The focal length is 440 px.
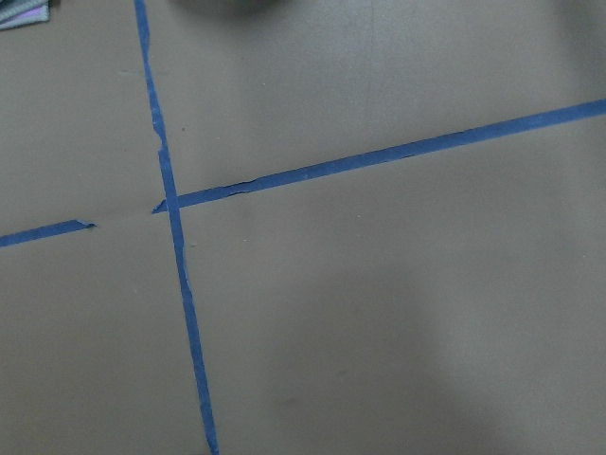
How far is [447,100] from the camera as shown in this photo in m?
0.319

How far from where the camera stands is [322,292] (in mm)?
337

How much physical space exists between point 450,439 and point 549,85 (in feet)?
0.859

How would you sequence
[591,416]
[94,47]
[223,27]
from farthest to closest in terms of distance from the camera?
1. [94,47]
2. [223,27]
3. [591,416]

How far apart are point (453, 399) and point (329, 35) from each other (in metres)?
0.287

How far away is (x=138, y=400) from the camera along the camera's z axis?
367mm

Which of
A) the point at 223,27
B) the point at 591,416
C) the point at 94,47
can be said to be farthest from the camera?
the point at 94,47

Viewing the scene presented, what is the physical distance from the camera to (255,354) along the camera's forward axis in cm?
34.7

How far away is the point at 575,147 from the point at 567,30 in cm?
8.2

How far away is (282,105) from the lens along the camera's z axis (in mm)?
343

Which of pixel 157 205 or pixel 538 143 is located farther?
pixel 157 205

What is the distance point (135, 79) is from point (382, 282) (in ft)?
0.862

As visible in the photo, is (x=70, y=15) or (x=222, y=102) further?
(x=70, y=15)

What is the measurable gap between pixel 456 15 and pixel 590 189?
0.507ft

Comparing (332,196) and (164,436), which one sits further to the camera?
(164,436)

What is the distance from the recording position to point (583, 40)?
0.988ft

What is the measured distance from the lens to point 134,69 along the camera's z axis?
0.368 m

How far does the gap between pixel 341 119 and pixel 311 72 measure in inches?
1.73

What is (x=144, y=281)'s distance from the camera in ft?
1.200

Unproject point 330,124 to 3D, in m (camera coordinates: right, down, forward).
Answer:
(0.020, -0.078, 0.336)

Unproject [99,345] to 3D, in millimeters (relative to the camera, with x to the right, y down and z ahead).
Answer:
(-174, 102, 374)

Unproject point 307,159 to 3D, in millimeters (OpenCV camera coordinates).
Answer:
(2, -51, 339)

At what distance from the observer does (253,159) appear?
0.347 m
